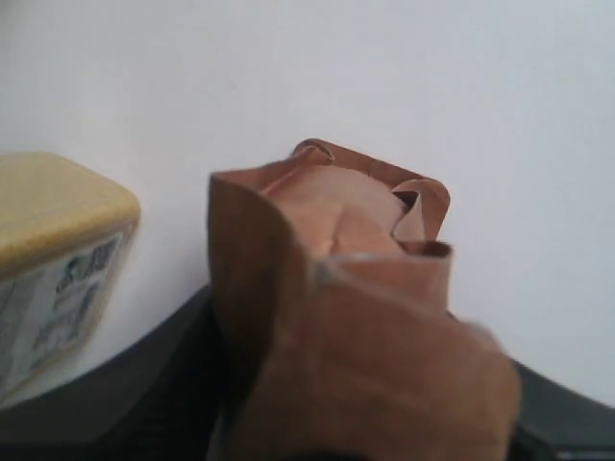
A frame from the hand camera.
Along the camera's viewing axis, the spot at pixel (331, 85) is 194 millimetres out.
A straight line from the spot at pixel (542, 38) to the spot at pixel (61, 111) would be 199 millimetres long.
The distance between the lens and the spot at pixel (599, 163) is 190 millimetres.
